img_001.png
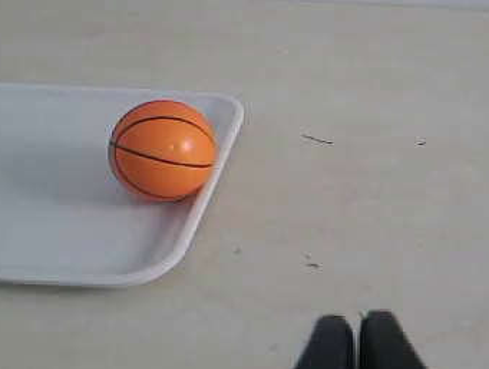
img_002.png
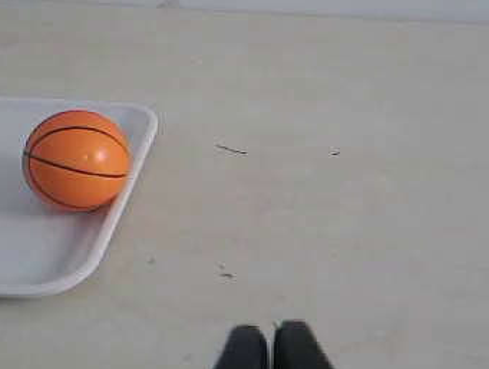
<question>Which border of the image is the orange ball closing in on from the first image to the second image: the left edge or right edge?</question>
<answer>left edge</answer>
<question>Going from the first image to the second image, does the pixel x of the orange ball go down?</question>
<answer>yes</answer>
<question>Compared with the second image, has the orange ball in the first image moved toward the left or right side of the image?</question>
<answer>right</answer>
